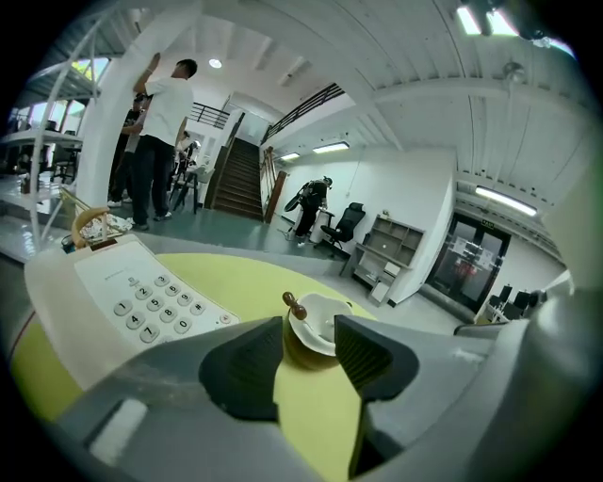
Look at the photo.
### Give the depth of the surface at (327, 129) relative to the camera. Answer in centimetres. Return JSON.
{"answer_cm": 259.5}

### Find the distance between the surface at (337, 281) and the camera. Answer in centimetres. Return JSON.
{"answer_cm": 224.3}

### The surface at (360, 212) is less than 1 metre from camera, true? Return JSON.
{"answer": false}

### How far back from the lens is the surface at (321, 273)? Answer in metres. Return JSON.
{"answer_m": 2.239}

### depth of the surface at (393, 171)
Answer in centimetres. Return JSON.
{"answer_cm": 219.1}

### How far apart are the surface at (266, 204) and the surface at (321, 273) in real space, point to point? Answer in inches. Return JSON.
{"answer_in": 89.1}

